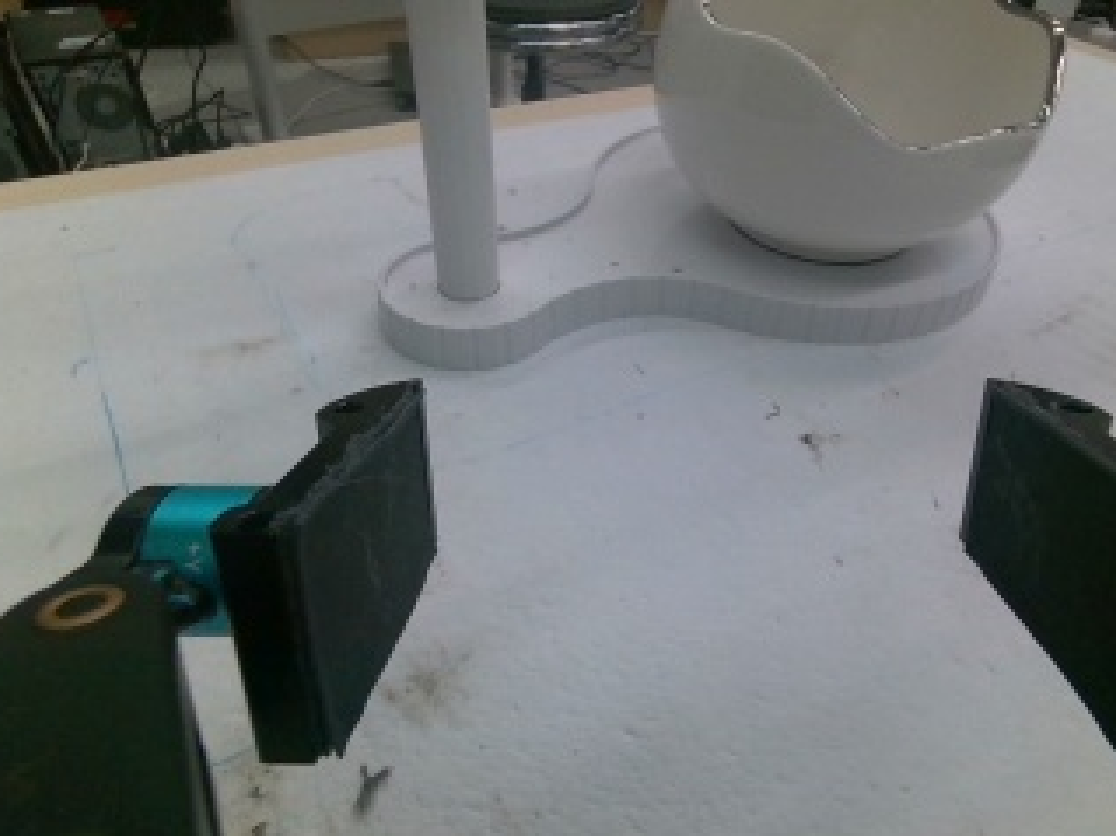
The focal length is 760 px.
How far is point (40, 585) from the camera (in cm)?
17.3
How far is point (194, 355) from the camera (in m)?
0.24
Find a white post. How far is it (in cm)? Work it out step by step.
Location: (449, 176)
Edges: (423, 151), (493, 147)
Size in pixels = sqrt((493 - 423)**2 + (151 - 147)**2) = 70 px
Real size ~ 2.0 cm
Distance = focal length * real size / size in pixels = 760 * 2.0 / 70 = 21.7 cm
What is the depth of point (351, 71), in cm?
216.8
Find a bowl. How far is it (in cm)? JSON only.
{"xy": [858, 113], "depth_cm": 21.5}
